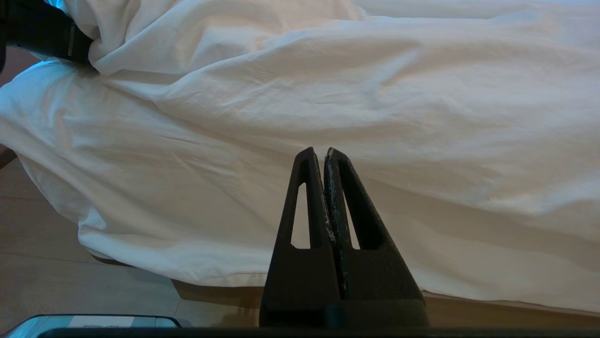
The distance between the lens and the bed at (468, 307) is 0.445 m.
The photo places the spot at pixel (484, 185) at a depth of 0.281 m.
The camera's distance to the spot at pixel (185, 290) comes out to 0.708 m.
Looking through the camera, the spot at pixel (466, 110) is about 0.272 m away.
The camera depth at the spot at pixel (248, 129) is 0.322 m.
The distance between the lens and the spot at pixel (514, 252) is 0.371 m.
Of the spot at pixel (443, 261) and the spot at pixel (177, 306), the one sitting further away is the spot at pixel (177, 306).
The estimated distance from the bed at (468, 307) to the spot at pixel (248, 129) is 0.414 m.
